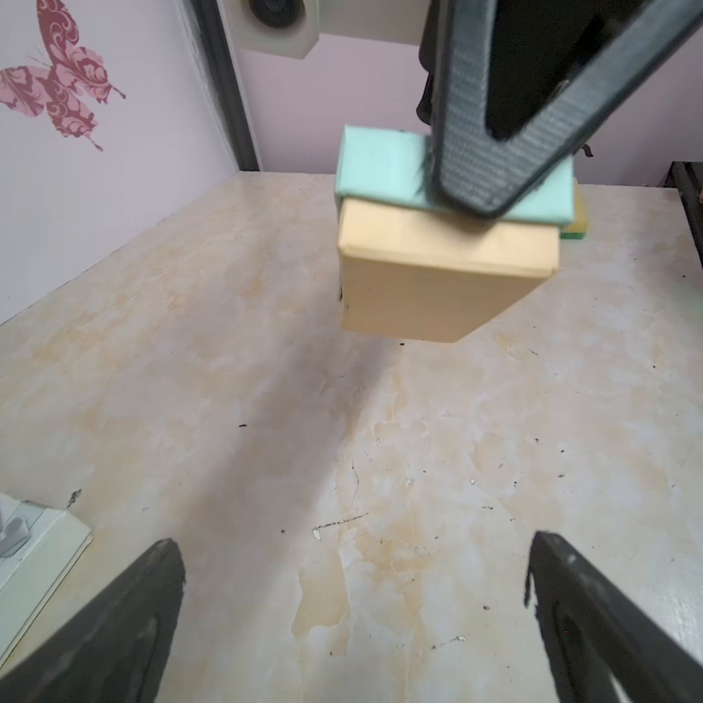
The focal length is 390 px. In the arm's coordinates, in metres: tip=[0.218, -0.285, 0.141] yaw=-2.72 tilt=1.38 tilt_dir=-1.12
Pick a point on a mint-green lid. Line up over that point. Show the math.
Mint-green lid: at (384, 174)
Where the gripper would land: below the image
Error right in the image ≈ 0.017 m
Error up in the image ≈ 0.041 m
Image right, in the arm's axes = (cos(yaw), sin(yaw)) = (cos(-2.72), sin(-2.72)) = (-0.912, -0.409)
Image up, in the arm's axes = (-sin(yaw), cos(yaw)) = (0.409, -0.912)
Move = error right × image right + error up × image up = 0.017 × (-0.912, -0.409) + 0.041 × (0.409, -0.912) = (0.001, -0.044) m
Target = tip + move = (0.218, -0.285) + (0.001, -0.044) = (0.219, -0.329) m
Distance to move = √(0.001² + (-0.044)²) = 0.044 m
Already lined up (within 0.02 m)? 0.044 ≥ 0.02, so no
